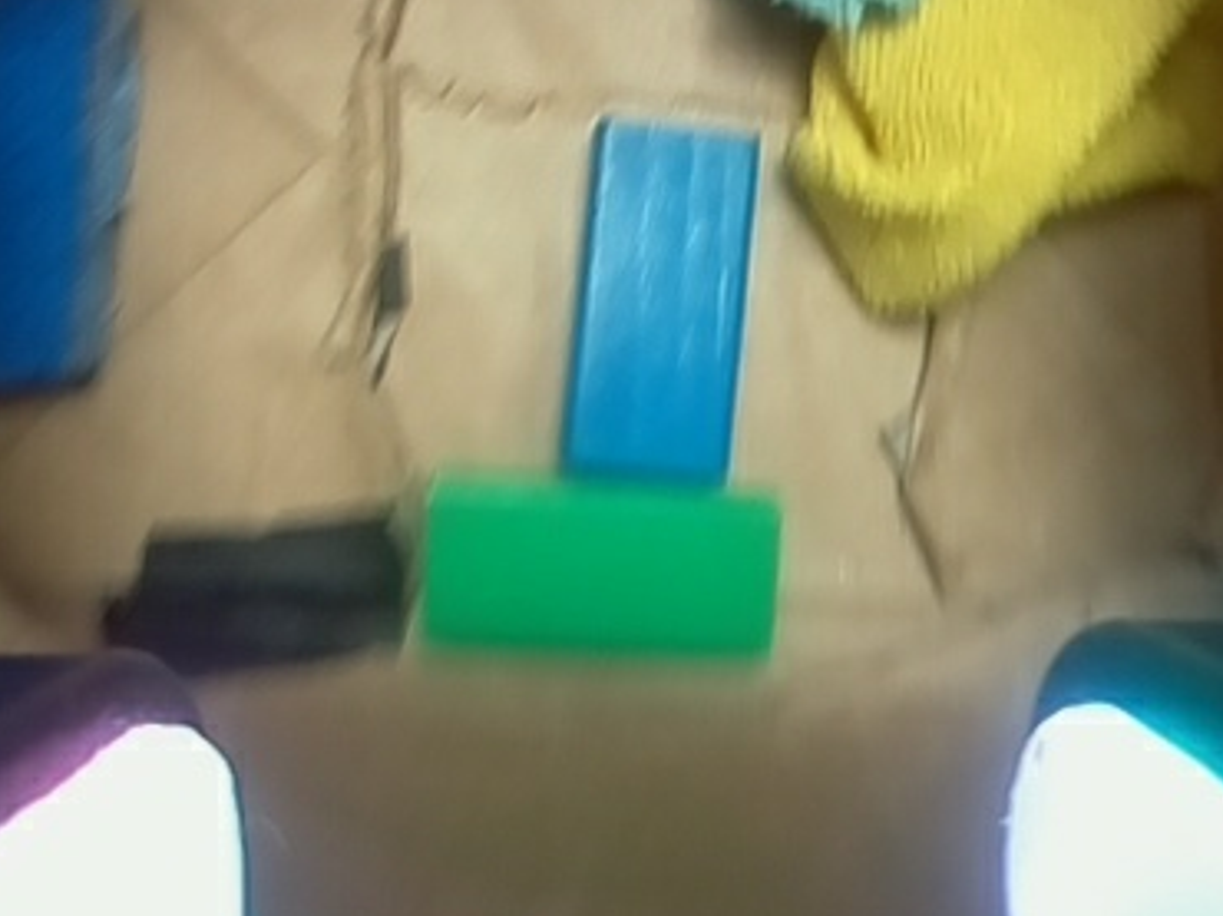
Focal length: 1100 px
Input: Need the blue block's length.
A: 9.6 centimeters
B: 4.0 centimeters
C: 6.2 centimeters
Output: C
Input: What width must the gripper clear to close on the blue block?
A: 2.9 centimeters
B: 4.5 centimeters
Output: A
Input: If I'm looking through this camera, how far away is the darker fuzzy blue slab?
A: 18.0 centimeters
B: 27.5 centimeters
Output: A
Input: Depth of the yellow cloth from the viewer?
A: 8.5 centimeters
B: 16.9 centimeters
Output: B
